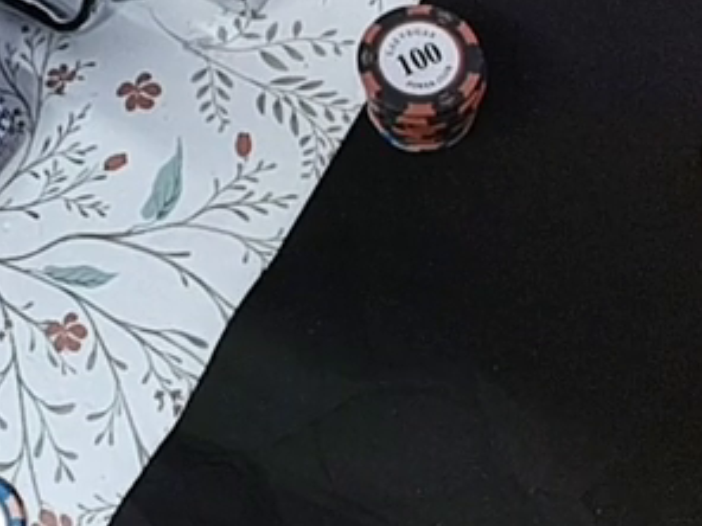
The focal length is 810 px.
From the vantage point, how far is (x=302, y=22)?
0.299m

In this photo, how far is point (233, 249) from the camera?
0.281 m

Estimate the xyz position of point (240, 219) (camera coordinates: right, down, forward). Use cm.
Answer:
(-3.9, -1.5, 28.3)

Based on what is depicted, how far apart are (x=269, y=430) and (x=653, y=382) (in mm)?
129

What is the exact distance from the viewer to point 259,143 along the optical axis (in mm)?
289

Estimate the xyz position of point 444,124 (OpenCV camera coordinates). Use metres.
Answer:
(0.031, -0.044, 0.258)

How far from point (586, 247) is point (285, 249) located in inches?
4.06

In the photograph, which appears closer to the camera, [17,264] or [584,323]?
[584,323]

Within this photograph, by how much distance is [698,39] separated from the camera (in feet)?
0.930

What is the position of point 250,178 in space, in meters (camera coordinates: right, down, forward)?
(-0.036, -0.030, 0.286)

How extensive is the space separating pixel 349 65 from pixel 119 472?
0.169 m

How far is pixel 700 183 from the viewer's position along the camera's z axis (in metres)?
0.271

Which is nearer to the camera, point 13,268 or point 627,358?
point 627,358

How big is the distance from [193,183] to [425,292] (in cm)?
9.2

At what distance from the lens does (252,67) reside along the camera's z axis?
0.972 ft

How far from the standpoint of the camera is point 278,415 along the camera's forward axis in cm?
26.2

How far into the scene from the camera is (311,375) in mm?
265

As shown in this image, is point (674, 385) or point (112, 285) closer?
point (674, 385)

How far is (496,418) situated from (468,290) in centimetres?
4.3

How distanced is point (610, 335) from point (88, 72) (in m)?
0.218

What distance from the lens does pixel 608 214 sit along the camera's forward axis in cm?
27.1
